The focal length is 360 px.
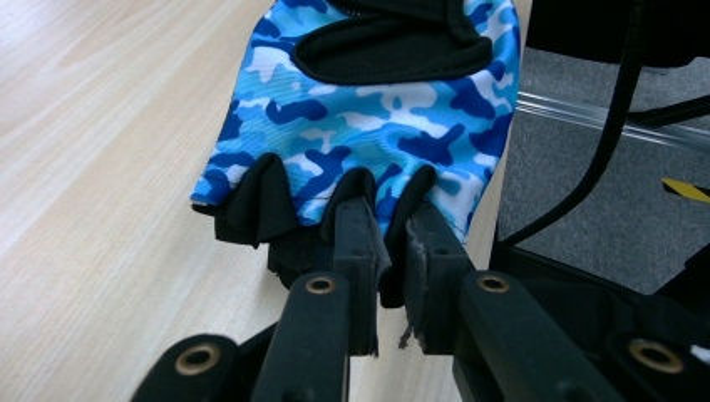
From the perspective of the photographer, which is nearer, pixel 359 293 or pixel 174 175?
pixel 359 293

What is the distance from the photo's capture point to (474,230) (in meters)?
0.164

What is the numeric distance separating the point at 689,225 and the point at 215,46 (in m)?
1.207

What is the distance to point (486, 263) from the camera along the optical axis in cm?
15.6

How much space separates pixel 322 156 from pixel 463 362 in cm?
6.0

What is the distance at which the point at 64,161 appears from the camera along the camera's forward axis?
0.175 metres

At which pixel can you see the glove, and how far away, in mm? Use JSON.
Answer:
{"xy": [369, 143], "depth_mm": 97}

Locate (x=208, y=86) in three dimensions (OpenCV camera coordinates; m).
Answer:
(-0.083, -0.065, 0.205)

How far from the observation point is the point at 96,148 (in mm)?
179

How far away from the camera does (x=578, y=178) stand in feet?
3.305

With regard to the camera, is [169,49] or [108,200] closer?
[108,200]

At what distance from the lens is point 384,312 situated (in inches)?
5.65

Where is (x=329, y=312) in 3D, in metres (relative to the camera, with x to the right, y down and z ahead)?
(-0.004, 0.019, 0.061)

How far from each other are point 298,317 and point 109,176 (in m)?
0.157

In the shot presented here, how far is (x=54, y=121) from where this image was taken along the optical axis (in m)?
0.188

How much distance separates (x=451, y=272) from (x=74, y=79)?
23.6 cm

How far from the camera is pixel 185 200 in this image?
6.52 inches

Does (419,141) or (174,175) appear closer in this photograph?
(419,141)
